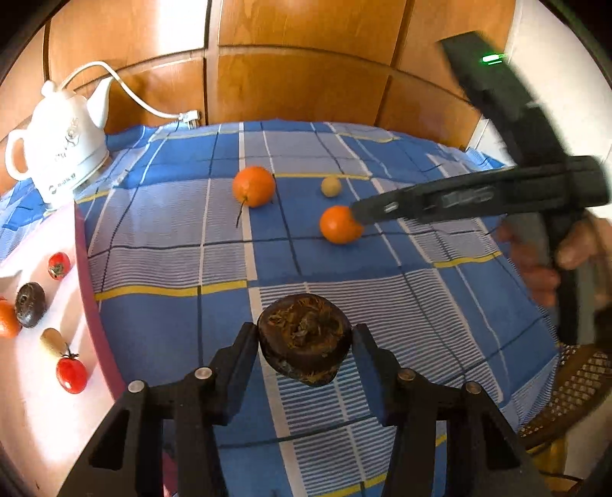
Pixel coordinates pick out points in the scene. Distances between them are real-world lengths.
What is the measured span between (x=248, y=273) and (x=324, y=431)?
0.408ft

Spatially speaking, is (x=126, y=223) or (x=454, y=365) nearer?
(x=454, y=365)

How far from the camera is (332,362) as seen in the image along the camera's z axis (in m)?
0.104

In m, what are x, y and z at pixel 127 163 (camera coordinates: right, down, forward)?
(-0.272, -0.159, 0.260)

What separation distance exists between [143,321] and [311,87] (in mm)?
490

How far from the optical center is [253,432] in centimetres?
10.6

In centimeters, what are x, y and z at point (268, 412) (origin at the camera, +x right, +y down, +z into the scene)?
(-2.0, 8.4, 11.6)

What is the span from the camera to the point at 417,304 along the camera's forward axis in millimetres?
182

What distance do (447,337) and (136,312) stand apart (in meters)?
0.242

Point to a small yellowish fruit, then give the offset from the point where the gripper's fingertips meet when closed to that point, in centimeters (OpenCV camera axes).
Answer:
[331,186], offset (3.1, -12.3, 12.0)

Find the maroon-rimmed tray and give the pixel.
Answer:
(69, 296)

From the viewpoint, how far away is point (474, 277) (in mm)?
212

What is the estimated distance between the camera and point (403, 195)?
4.94 inches

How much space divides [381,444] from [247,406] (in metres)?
0.084

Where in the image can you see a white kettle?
(61,153)

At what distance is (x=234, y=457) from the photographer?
0.095 m

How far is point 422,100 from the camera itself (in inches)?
16.96

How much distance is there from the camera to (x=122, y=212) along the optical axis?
0.194 metres

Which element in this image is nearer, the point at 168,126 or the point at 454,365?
the point at 454,365

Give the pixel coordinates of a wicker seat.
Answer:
(566, 390)

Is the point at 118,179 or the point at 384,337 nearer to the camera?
the point at 384,337
